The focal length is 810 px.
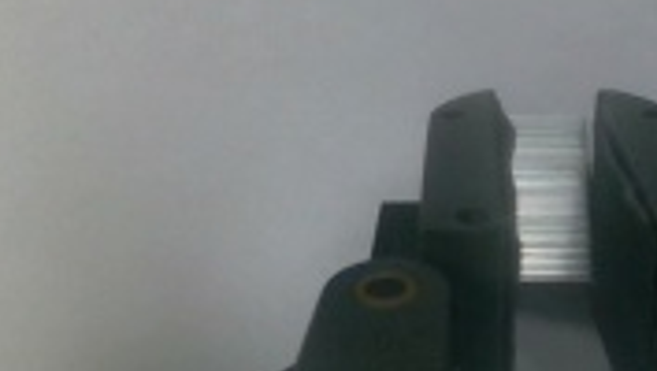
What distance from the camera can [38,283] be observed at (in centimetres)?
12.2

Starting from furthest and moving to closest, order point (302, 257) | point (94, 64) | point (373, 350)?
point (94, 64), point (302, 257), point (373, 350)

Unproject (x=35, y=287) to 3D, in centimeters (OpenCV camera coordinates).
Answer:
(-3.9, 1.4, 12.2)

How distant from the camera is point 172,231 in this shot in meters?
0.121

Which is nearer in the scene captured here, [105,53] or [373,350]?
[373,350]

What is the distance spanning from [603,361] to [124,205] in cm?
7.1

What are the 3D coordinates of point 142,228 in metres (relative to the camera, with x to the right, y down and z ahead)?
(-0.025, 0.006, 0.123)

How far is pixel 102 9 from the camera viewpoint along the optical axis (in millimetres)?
141

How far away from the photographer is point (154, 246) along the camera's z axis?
121 mm

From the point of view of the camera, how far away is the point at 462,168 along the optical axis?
0.082m

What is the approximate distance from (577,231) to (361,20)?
58 millimetres

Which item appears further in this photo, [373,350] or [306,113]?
[306,113]

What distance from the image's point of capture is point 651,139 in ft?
0.263

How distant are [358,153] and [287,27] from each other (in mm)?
27

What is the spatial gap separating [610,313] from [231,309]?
5.3cm

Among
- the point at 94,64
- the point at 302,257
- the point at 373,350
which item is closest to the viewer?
the point at 373,350

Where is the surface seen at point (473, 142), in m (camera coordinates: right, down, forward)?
(0.016, -0.005, 0.086)

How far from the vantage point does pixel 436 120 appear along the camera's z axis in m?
0.092

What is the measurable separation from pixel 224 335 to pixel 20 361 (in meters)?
0.027

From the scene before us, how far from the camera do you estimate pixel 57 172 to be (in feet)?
0.423

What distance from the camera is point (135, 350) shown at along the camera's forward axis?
11.5cm
